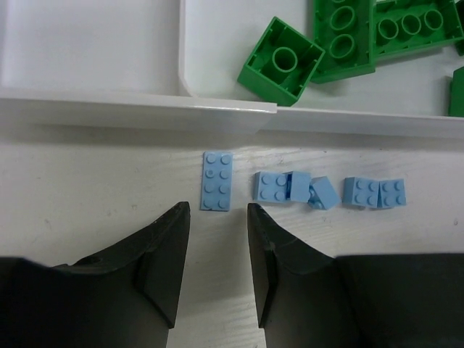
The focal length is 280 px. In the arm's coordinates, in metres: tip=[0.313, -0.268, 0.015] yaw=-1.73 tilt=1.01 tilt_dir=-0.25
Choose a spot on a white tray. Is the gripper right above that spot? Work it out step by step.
White tray: at (85, 61)
Spot straight below the gripper: (221, 208)
Gap right in the image ≈ -0.072 m
Gap up in the image ≈ 0.078 m
Image right, in the arm's axes = (cos(yaw), sin(yaw)) = (cos(-1.73), sin(-1.73)) = (-0.159, -0.987)
Image up, in the arm's axes = (-sin(yaw), cos(yaw)) = (0.987, -0.159)
Move = gap right * image right + gap up * image up = -0.072 * (-0.159, -0.987) + 0.078 * (0.987, -0.159) = (0.088, 0.059) m
New position = tip + move = (0.313, -0.268) + (0.088, 0.059) = (0.401, -0.209) m
Distance to move = sqrt(0.088^2 + 0.059^2) = 0.106 m
Lined up (within 0.02 m)? 0.106 >= 0.02, so no
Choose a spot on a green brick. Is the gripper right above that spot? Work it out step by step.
Green brick: at (279, 68)
Spot straight below the gripper: (221, 208)
Gap right in the image ≈ 0.026 m
Gap up in the image ≈ 0.068 m
Image right, in the arm's axes = (cos(yaw), sin(yaw)) = (cos(-1.73), sin(-1.73)) = (-0.159, -0.987)
Image up, in the arm's axes = (-sin(yaw), cos(yaw)) = (0.987, -0.159)
Move = gap right * image right + gap up * image up = 0.026 * (-0.159, -0.987) + 0.068 * (0.987, -0.159) = (0.063, -0.036) m
New position = tip + move = (0.313, -0.268) + (0.063, -0.036) = (0.376, -0.304) m
Distance to move = sqrt(0.063^2 + (-0.036)^2) = 0.073 m
Lined up (within 0.02 m)? 0.073 >= 0.02, so no
